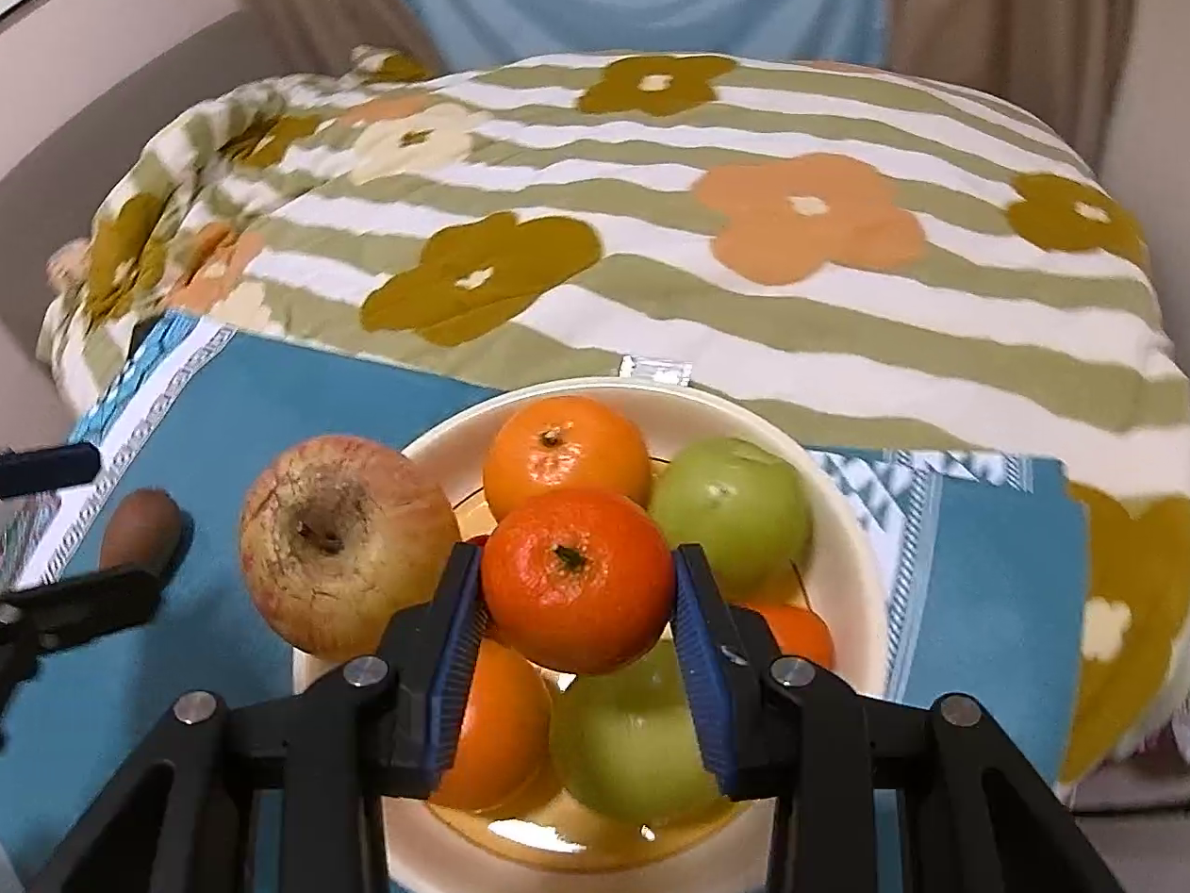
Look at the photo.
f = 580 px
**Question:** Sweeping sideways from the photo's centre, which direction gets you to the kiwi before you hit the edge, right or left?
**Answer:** Left.

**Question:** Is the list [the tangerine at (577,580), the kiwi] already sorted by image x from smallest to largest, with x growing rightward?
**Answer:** No.

